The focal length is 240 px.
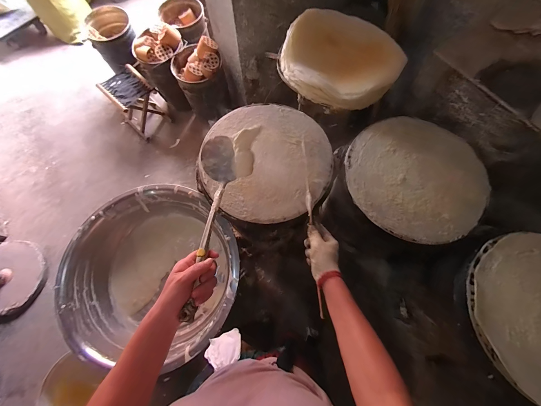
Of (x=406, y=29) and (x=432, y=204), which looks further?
(x=406, y=29)

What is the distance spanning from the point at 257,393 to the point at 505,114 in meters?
0.93

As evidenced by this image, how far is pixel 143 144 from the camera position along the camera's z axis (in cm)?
179.7

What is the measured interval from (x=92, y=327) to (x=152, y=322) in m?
0.59

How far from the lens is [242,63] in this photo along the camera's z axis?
4.309 feet

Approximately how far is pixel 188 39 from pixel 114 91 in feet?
1.95

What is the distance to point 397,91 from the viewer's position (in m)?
1.29

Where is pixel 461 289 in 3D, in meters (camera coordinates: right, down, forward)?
(0.474, 0.215, 0.590)

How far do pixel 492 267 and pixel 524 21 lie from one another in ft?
2.94

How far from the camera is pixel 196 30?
1.59 meters

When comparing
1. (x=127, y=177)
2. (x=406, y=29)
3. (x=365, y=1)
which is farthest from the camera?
(x=127, y=177)

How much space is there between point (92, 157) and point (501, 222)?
8.235ft

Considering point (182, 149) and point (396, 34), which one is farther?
point (182, 149)

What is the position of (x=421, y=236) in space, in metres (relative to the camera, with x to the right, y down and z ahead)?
(0.394, 0.088, 0.619)

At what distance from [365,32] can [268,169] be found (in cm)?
58.7

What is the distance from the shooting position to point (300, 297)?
4.661 feet

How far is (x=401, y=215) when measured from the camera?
0.63m

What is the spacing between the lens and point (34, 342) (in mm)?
1352

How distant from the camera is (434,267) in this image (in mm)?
784

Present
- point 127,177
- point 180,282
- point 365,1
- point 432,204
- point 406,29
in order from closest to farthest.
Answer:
point 180,282 < point 432,204 < point 406,29 < point 365,1 < point 127,177

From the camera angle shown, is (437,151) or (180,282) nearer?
(180,282)

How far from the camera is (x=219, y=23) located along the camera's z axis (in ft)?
4.36

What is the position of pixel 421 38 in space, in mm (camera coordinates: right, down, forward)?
(702, -765, 1101)
